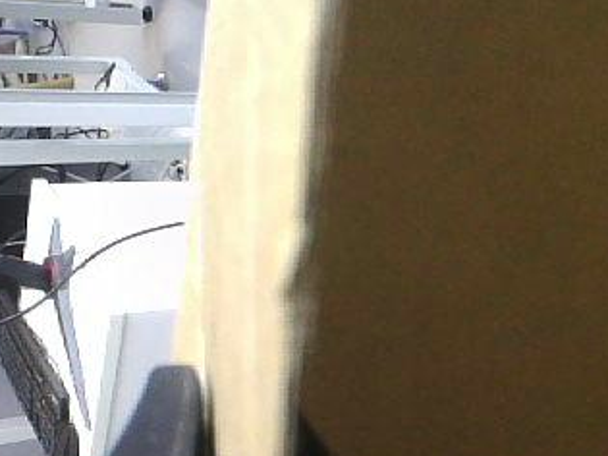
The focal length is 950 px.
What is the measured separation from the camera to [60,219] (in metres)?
1.77

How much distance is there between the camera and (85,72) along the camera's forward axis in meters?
3.07

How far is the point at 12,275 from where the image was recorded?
1728 mm

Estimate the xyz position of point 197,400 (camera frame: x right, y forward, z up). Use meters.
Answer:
(-0.012, 0.106, -0.019)

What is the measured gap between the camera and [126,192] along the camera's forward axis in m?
1.93

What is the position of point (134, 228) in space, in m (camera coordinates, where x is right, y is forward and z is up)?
(-0.315, 1.754, -0.002)

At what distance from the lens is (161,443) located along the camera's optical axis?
95 mm

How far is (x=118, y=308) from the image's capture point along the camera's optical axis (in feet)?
4.82

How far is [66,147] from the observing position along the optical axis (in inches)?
87.71

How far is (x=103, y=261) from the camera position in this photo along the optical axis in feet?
5.30

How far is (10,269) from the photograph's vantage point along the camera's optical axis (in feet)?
5.67

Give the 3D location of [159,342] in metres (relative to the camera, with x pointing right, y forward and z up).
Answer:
(-0.226, 1.482, -0.180)
